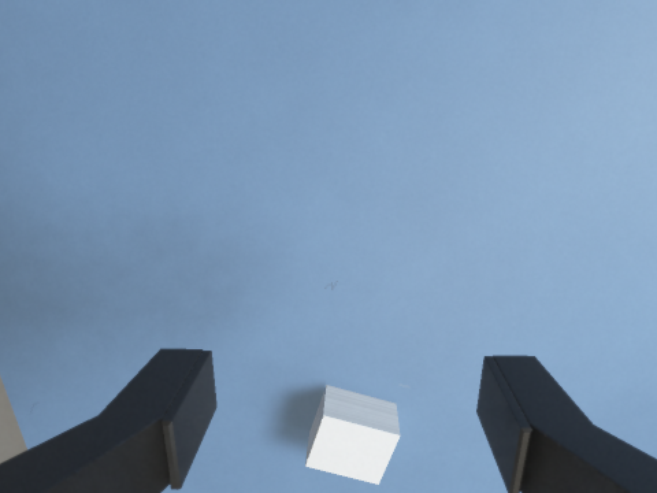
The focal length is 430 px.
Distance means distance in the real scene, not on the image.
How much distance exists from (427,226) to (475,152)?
0.035m

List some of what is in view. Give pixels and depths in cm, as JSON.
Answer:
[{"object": "block", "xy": [352, 434], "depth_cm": 19.2}]

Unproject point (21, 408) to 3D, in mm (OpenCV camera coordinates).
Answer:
(-153, 81, 225)

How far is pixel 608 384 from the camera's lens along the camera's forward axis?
7.89 inches

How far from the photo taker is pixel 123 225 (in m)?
0.189

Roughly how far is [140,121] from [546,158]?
6.32 inches

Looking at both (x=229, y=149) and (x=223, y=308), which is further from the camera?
(x=223, y=308)

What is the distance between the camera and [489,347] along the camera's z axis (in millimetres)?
198

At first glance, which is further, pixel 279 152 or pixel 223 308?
pixel 223 308

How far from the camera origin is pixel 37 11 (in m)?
0.163

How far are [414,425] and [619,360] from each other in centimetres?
10.2

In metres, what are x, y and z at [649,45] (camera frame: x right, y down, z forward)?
(0.117, -0.073, 0.152)

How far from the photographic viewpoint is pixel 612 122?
162mm

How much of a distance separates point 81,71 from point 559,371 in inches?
9.43

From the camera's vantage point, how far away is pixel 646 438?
0.687 feet

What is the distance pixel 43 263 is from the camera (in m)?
0.197

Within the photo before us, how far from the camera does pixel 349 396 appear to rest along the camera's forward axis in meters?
0.206
